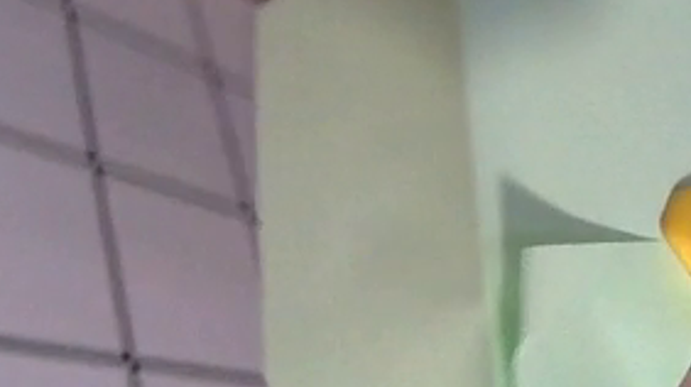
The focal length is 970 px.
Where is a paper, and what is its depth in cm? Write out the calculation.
Location: (496, 89)
Opposite edges: (265, 278), (687, 278)
Span in pixels = 687 - 265 = 422 px
Real span ≈ 11.7 cm
Depth = focal length * real span / span in pixels = 970 * 11.7 / 422 = 26.9 cm
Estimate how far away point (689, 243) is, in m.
0.254
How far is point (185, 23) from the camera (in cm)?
57.8
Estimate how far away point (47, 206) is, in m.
0.404
